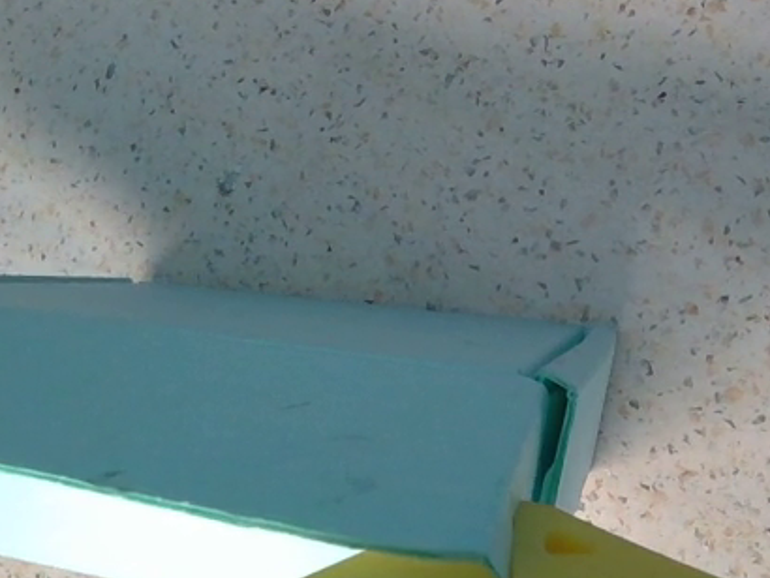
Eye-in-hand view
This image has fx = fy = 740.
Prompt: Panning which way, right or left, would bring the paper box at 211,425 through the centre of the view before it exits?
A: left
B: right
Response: A

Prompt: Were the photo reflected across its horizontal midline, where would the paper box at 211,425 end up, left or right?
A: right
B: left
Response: B

